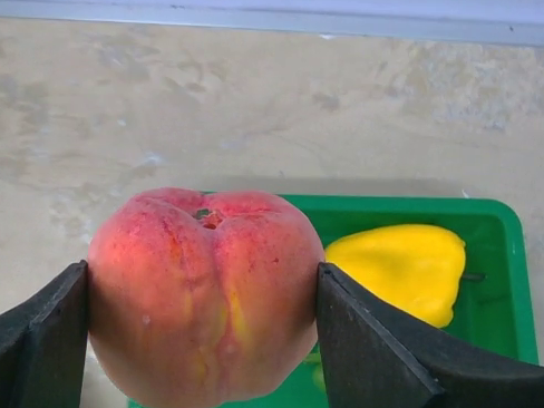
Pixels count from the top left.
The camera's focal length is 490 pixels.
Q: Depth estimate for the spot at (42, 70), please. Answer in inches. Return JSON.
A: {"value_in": 17.5}
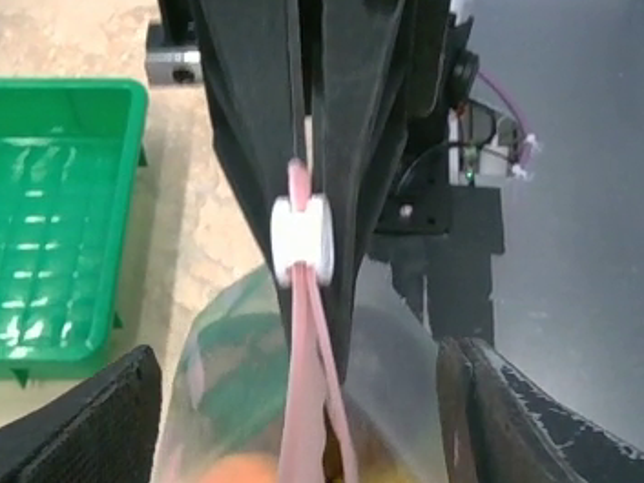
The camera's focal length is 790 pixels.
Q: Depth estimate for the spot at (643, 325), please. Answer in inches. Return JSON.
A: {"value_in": 22.5}
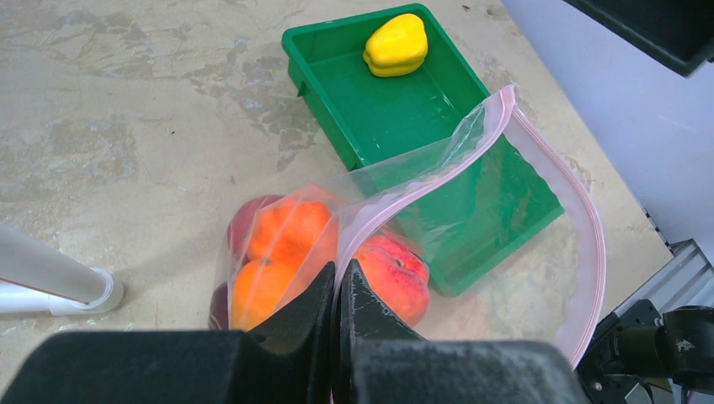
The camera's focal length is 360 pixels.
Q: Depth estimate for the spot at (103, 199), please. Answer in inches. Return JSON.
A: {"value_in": 14.2}
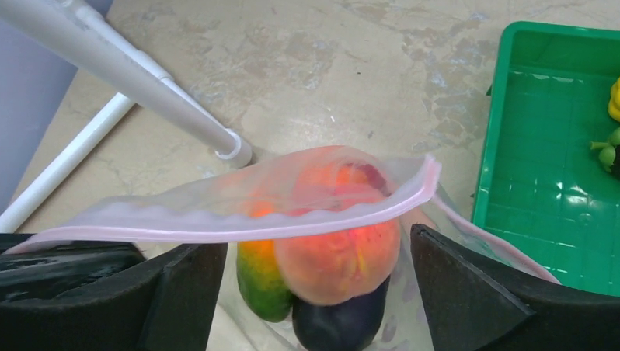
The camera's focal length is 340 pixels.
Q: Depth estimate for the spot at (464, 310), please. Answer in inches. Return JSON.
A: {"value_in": 3.6}
